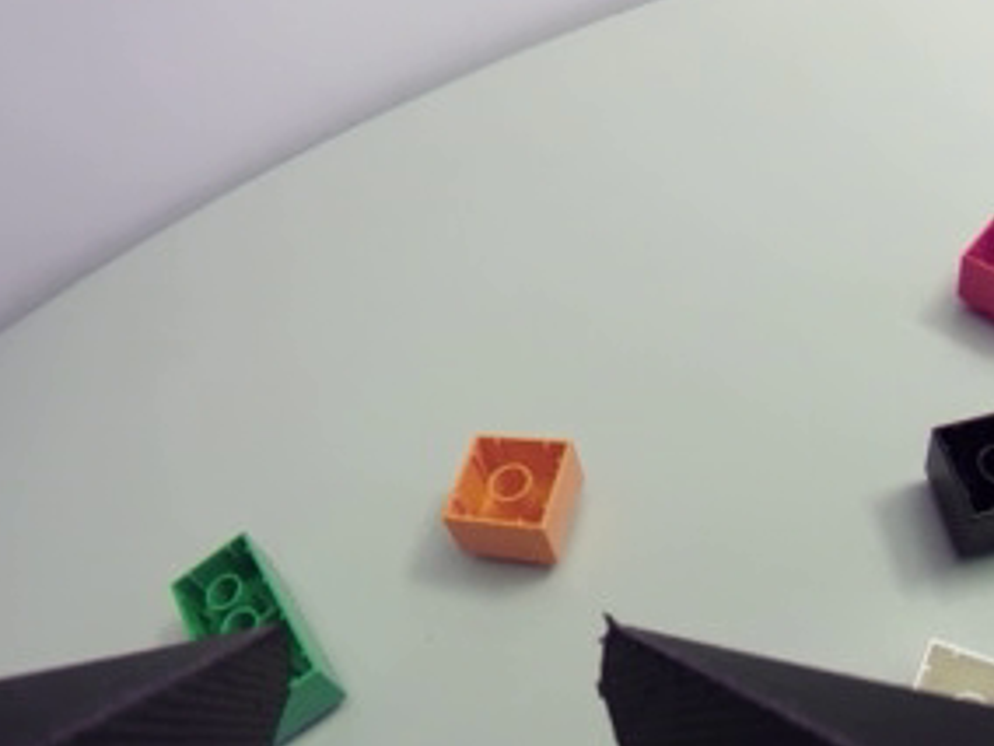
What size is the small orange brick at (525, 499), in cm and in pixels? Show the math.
Real span ~ 3.7 cm
Opposite edges: (451, 488), (573, 506)
Span in pixels = sqrt((573 - 451)**2 + (506 - 488)**2) = 123 px
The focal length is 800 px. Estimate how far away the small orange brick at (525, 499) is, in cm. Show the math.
Depth = focal length * real span / span in pixels = 800 * 3.7 / 123 = 24.1 cm
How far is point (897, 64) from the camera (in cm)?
34.3
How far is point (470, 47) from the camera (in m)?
0.496
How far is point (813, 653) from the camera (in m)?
0.185
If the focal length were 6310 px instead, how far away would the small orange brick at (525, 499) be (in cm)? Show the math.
Depth = focal length * real span / span in pixels = 6310 * 3.7 / 123 = 189.8 cm
